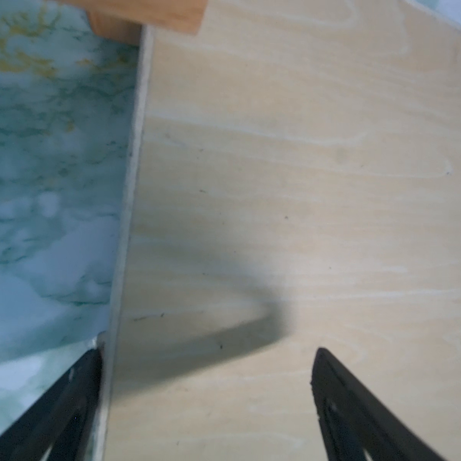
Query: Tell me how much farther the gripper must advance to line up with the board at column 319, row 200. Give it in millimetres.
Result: 36
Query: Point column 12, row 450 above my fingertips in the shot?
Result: no
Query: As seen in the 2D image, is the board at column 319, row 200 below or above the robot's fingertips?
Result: above
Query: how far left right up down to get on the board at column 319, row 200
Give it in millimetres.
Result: right by 48, up by 46
